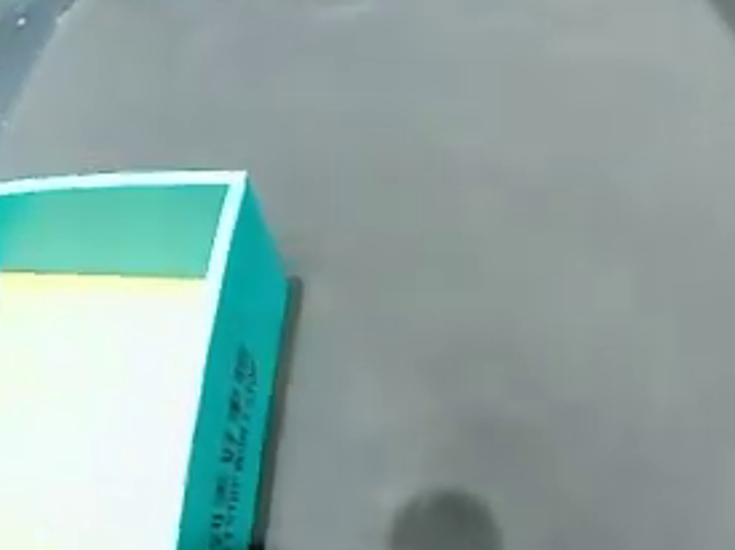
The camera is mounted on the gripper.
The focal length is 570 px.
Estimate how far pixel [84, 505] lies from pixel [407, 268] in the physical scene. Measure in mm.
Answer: Somewhere around 299 mm.
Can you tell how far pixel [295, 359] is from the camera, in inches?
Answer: Roughly 15.7 in from the viewpoint.
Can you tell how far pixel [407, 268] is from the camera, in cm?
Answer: 42.5 cm, roughly.
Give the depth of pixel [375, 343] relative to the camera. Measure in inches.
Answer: Somewhere near 15.8 in.
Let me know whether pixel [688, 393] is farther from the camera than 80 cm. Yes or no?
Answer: No.
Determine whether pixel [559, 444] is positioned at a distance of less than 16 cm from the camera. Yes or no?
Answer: No.
